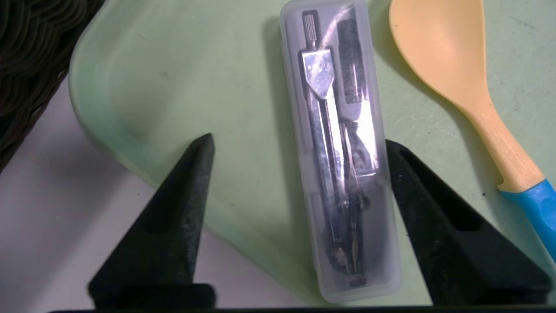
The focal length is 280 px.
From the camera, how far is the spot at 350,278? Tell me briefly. Looks like 113 millimeters.
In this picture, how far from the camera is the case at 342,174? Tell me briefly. 110 millimeters, roughly.
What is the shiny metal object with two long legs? It's a drawing compass.
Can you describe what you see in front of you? I see a drawing compass in a clear plastic case between my gripper fingers, lying on a tray beside a spoon, with something dark and woven in the corner.
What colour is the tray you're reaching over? Pale green
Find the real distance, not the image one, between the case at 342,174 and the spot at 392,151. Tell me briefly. Just about 21 millimeters.
